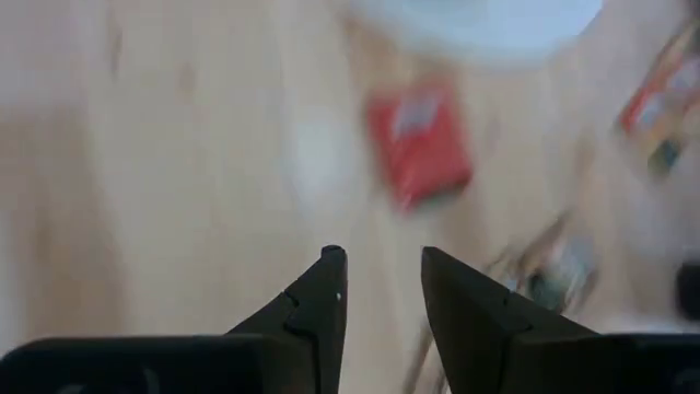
From the wrist camera view, how far is the red sachet from the fingertips? No need to be exact. -> 133 millimeters
